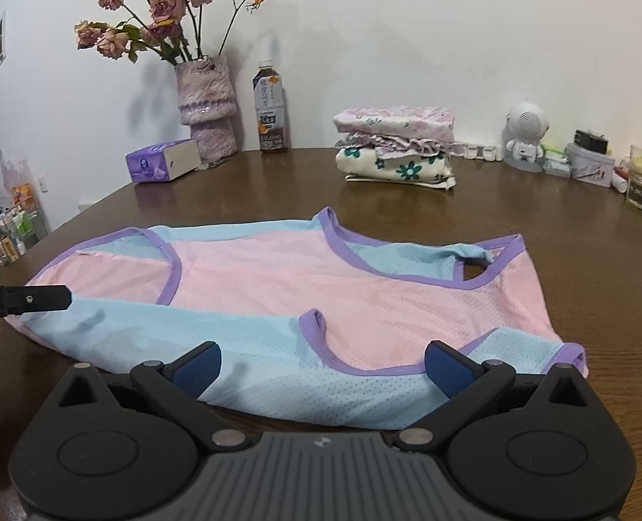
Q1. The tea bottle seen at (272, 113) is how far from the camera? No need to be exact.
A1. It's roughly 25 in from the lens.

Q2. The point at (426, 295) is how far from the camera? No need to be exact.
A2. It's roughly 9 in from the lens.

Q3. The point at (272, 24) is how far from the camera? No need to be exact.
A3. It's roughly 23 in from the lens.

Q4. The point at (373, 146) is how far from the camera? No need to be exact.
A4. It's roughly 17 in from the lens.

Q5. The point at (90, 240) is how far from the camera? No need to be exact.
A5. It's roughly 14 in from the lens.

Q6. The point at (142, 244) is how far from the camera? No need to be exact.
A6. It's roughly 14 in from the lens.

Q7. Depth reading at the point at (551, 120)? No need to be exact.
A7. Depth: 20 in.

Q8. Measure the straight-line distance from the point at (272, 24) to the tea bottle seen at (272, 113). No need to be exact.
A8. Around 9 in.

